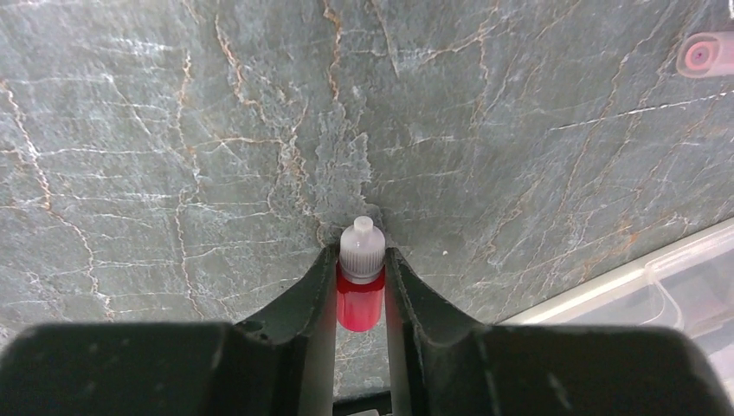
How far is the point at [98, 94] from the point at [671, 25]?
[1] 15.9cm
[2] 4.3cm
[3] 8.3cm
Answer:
1
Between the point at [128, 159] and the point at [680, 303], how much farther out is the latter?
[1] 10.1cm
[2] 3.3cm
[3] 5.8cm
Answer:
1
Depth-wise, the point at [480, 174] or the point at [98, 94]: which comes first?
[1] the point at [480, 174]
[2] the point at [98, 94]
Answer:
2
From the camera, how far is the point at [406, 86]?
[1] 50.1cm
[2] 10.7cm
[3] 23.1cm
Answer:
2
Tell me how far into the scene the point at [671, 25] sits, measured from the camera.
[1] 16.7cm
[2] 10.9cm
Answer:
2
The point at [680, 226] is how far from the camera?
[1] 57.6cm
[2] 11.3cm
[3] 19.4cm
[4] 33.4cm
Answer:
3
